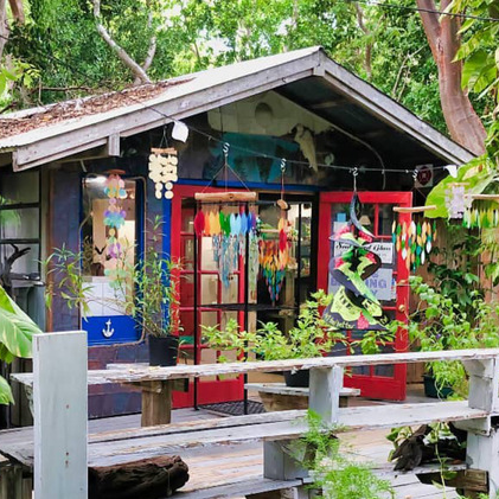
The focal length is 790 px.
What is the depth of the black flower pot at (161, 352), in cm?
640.6
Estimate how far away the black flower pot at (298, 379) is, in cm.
599.2
